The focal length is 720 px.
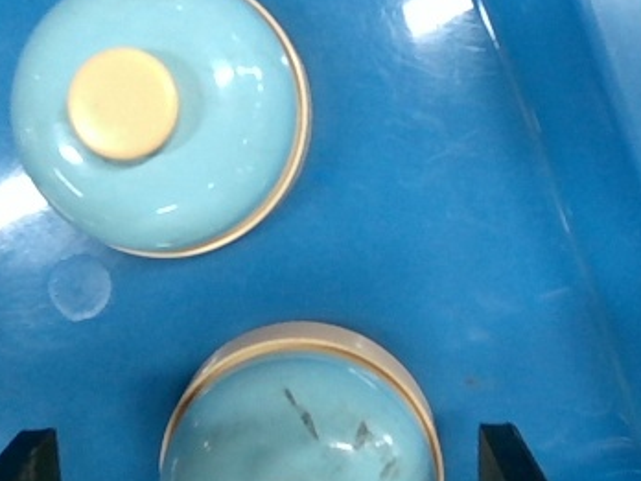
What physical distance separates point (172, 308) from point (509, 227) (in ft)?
0.27

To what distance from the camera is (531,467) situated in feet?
0.43

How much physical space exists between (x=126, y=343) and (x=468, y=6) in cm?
11.5

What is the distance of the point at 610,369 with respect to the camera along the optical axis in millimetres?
172

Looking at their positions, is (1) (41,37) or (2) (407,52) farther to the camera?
(2) (407,52)

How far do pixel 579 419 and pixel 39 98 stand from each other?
0.14m

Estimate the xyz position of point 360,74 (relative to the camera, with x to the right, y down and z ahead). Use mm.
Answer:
(9, -39, 166)

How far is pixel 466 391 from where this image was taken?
175mm

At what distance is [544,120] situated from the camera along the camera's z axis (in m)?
0.16

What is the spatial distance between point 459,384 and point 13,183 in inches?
4.66

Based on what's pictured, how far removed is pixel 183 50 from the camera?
0.13m

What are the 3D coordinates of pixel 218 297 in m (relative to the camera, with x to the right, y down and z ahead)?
(-0.025, 0.014, 0.175)

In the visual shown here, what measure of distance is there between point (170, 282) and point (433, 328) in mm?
64

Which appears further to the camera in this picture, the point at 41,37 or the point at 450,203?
the point at 450,203

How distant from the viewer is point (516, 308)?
171 mm

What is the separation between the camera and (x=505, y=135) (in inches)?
6.53

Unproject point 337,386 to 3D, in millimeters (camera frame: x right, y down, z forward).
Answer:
(4, 29, 148)

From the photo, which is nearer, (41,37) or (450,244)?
(41,37)

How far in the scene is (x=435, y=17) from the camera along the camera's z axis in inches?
6.43

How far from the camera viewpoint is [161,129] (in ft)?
0.41

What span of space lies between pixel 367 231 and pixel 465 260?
2.4 centimetres
